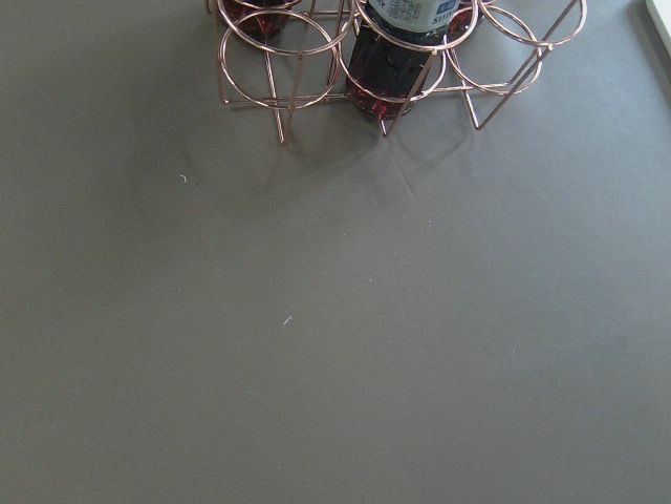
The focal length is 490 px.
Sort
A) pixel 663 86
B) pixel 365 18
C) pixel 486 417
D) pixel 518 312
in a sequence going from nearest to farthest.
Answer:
pixel 365 18
pixel 486 417
pixel 518 312
pixel 663 86

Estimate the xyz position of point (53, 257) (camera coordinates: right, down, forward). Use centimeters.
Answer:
(-20.1, 0.2, 34.6)

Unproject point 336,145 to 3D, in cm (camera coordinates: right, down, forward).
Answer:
(0.0, -9.3, 41.5)

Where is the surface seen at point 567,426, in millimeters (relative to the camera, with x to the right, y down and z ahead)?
(182, 135, 383)

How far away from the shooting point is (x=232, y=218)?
14.93 inches

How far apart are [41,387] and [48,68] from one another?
0.807 ft

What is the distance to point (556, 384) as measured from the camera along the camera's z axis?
39.1 cm

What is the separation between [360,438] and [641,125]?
41.1 cm

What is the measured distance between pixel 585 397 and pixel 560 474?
64 mm

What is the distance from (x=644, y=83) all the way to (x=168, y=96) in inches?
18.53

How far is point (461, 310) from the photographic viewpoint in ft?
1.293

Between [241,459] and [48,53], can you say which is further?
[48,53]

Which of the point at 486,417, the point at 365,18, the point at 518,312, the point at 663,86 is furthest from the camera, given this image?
the point at 663,86

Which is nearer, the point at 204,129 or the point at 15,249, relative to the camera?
the point at 15,249

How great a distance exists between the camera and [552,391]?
1.277ft

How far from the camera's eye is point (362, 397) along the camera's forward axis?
36.0cm

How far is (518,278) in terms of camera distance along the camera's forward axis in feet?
1.351

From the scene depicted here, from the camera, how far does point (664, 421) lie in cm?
40.0

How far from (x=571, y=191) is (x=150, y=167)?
36.7 cm

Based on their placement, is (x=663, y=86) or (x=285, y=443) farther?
(x=663, y=86)

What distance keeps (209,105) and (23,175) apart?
0.148 m

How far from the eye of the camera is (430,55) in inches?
13.05

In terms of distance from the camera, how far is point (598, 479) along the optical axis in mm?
376
